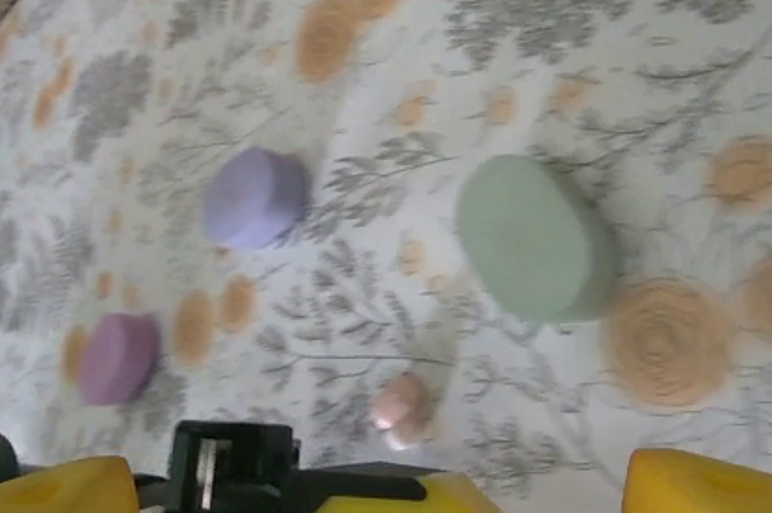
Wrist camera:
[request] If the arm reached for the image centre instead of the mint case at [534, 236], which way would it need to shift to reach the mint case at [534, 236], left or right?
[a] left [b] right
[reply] [b] right
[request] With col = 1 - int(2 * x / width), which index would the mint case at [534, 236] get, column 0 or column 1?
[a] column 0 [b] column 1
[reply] [a] column 0
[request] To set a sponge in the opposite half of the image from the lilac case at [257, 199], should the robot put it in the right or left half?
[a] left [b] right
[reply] [b] right
